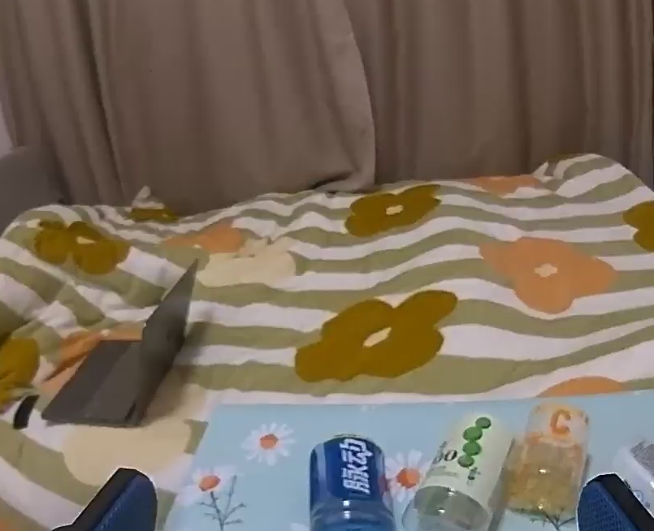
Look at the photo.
**Pixel [150, 470] — depth?**
0.713 m

**How much farther from the viewer is pixel [128, 338] than pixel [365, 391]?**
0.279 m

**Depth to pixel [89, 218], please.**
1.397 m

**Pixel [179, 405] and pixel [588, 66]: how much farther off is the second one?**
0.589 m

